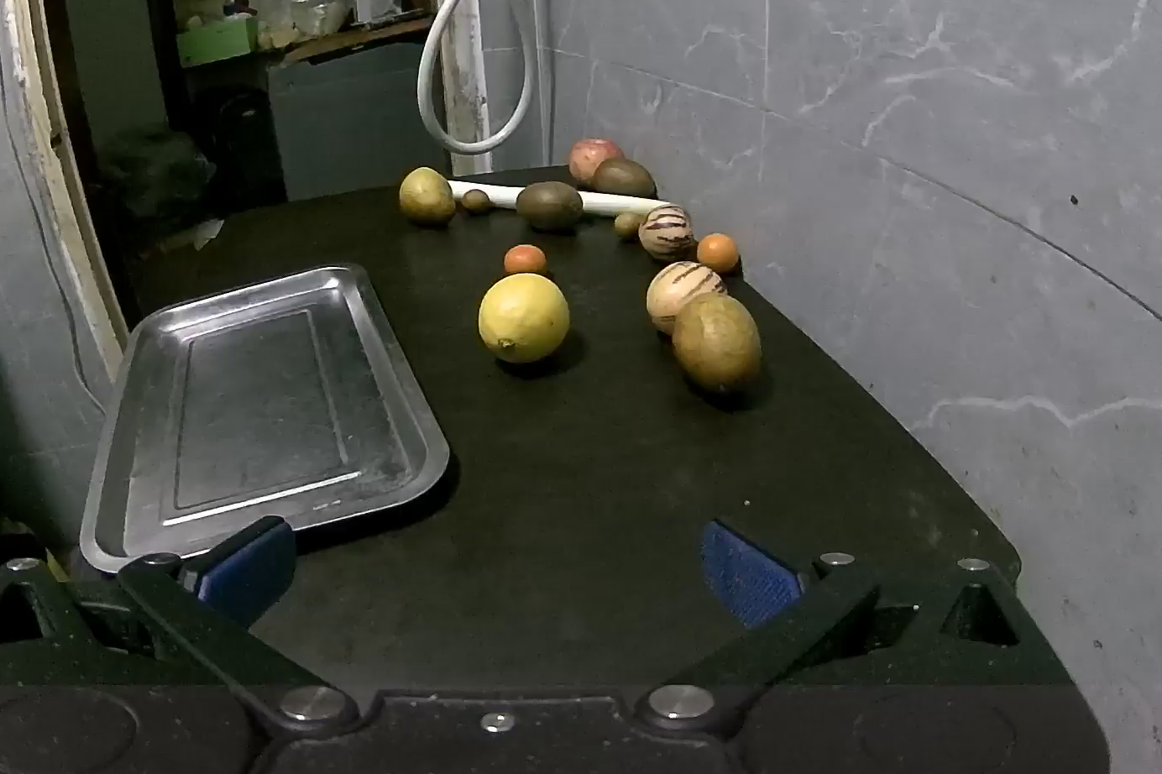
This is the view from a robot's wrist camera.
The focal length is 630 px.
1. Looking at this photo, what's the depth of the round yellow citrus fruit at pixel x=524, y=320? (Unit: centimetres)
About 38.0 centimetres.
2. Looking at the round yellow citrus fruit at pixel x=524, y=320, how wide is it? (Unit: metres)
About 0.058 metres.
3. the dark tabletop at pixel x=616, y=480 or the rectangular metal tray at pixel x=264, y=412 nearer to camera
The dark tabletop.
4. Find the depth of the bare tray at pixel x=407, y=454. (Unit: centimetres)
About 34.0 centimetres.
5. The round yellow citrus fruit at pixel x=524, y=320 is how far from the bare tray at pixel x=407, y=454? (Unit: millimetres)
About 108 millimetres.
